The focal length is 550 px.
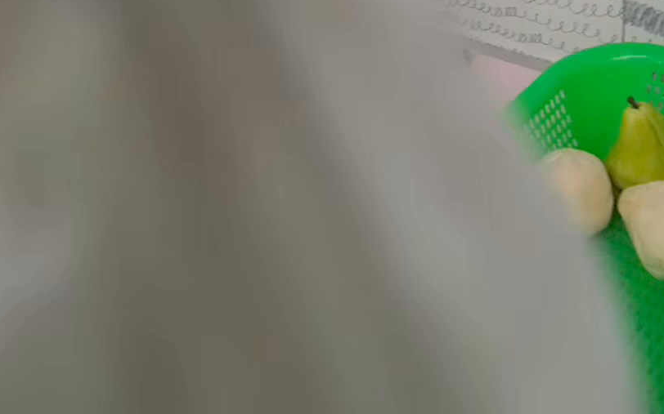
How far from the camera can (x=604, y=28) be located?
0.551 meters

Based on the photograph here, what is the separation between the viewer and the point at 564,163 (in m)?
0.409

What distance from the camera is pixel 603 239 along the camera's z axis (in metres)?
0.430

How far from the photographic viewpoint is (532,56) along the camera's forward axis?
652 mm

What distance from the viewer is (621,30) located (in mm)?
537

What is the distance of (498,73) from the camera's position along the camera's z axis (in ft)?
2.115

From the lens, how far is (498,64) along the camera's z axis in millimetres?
647
